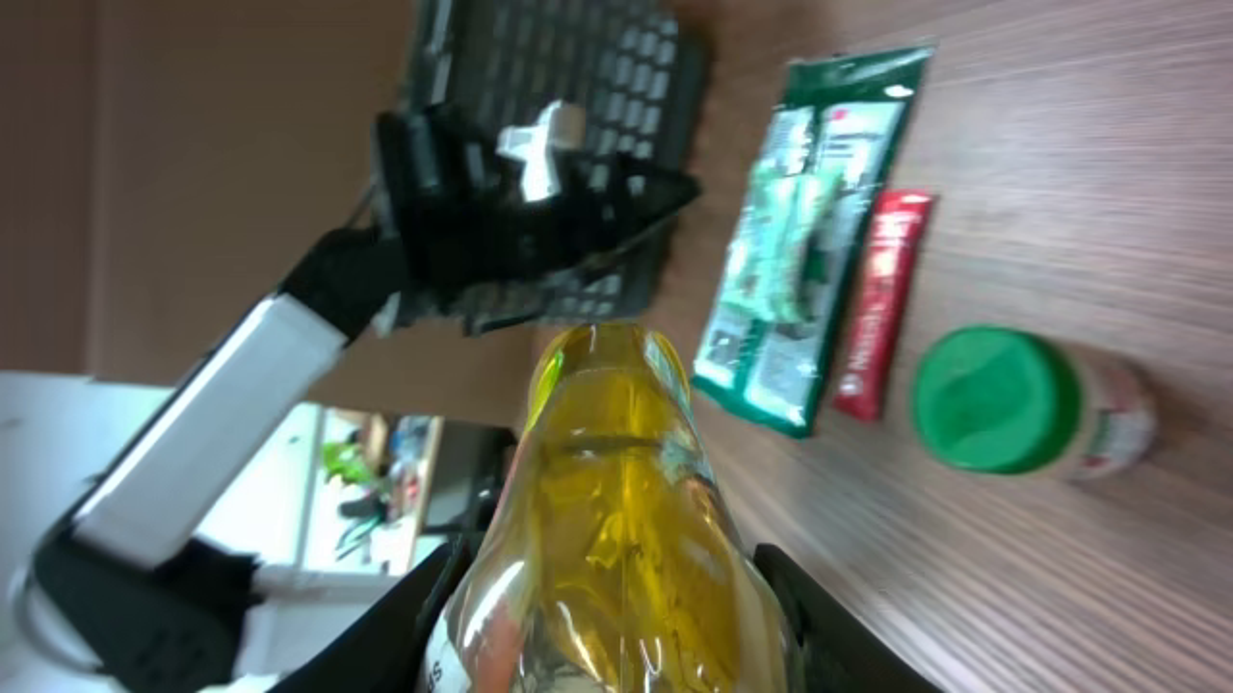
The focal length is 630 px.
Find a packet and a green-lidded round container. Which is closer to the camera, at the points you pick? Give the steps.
Packet: pixel (763, 357), depth ≈ 50.3 cm
Green-lidded round container: pixel (998, 387), depth ≈ 26.1 cm
Depths: 26.1 < 50.3
Answer: green-lidded round container
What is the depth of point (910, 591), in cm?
37.7
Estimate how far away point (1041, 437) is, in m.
0.247
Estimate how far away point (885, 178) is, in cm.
43.0
